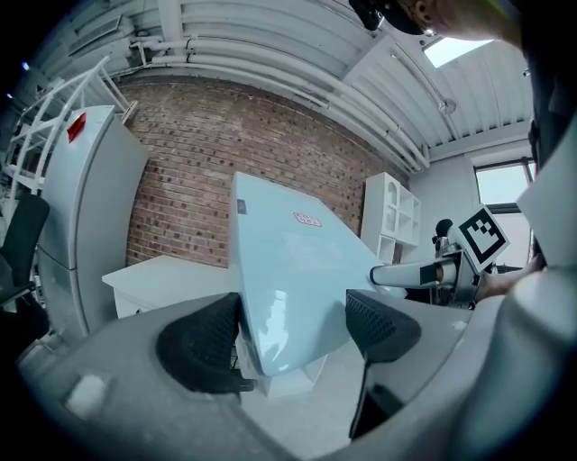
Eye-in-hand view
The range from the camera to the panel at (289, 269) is 103mm.
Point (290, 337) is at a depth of 66mm.
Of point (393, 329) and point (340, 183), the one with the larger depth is point (340, 183).
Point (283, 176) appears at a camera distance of 1130mm.
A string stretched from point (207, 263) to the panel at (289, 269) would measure 1055mm.
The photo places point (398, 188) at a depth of 1240mm.
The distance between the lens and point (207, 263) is 922mm.
